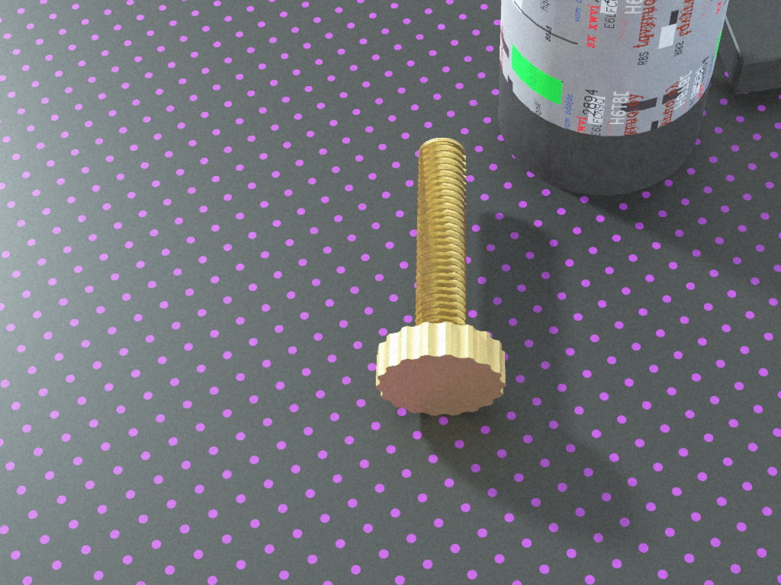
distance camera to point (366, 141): 60.5 cm
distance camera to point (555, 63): 52.5 cm
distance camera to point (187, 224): 58.5 cm
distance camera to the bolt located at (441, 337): 49.5 cm
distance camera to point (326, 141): 60.6 cm
